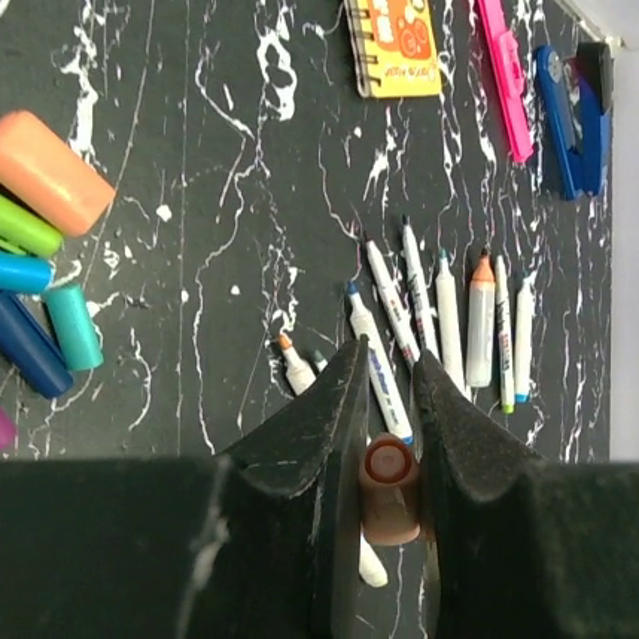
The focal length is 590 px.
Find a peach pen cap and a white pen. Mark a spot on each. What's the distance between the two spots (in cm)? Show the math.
Peach pen cap: at (18, 151), depth: about 18.3 cm
White pen: at (525, 297), depth: about 50.3 cm
Difference across the image: about 23.6 cm
Depth difference = 50.3 - 18.3 = 32.0 cm
Total distance = sqrt(difference across the image^2 + depth difference^2) = sqrt(23.6^2 + 32.0^2) = 39.8 cm
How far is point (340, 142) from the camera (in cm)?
32.8
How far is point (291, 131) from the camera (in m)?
0.30
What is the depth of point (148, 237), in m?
0.24
